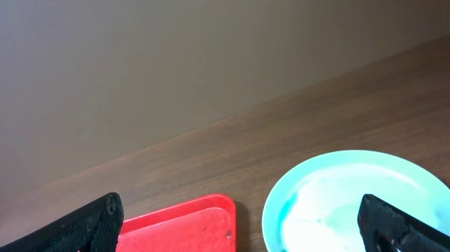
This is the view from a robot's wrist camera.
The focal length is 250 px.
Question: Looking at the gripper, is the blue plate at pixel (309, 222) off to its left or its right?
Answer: right

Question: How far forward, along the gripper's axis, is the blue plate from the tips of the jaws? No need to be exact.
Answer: 13cm

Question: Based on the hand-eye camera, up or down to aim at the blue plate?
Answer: down

